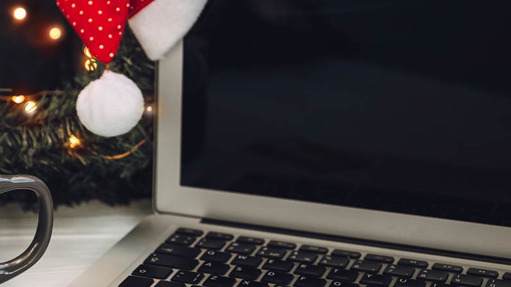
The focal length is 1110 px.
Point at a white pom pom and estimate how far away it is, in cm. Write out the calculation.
Pixel: (111, 105)
Opposite edges: (78, 118), (141, 92)
Span in the image = √((141 - 78)² + (118 - 92)²) = 68 px
Physical span ≈ 4.2 cm
Distance = focal length × physical span / span in the image = 1110 × 4.2 / 68 = 68.6 cm
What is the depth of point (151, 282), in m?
0.632
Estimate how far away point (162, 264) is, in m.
0.655
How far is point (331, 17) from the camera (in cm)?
68.4
